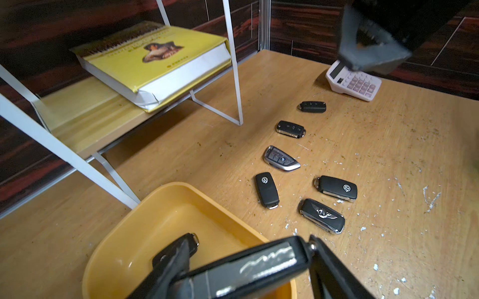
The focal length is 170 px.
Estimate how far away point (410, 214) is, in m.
0.284
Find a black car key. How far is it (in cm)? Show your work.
Location: (265, 183)
Endpoints: (262, 173), (272, 208)
Size in the image = √((272 - 262)² + (208 - 173)²) = 36 px
Actual size ≈ 6.5 cm
Distance = focal length × actual size / size in the image = 170 × 6.5 / 36 = 30.7 cm
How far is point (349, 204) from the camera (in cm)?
30.1
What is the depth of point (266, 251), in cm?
6.9
